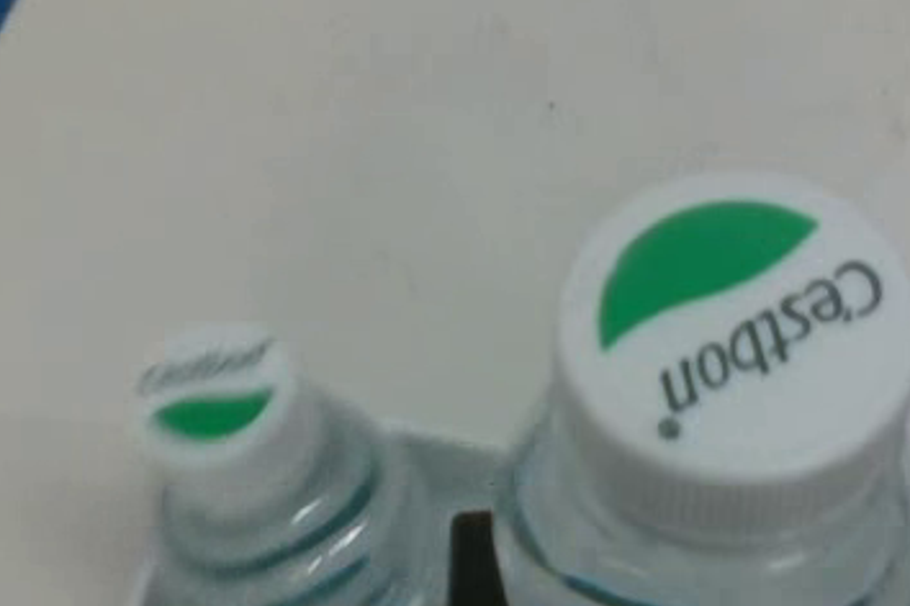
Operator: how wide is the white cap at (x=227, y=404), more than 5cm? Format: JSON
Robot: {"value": false}
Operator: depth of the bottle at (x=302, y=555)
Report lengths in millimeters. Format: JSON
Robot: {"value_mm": 296}
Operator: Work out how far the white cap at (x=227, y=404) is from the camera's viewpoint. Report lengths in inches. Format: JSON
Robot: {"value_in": 10.7}
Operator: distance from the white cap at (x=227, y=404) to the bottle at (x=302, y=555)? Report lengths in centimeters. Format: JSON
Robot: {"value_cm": 3.9}
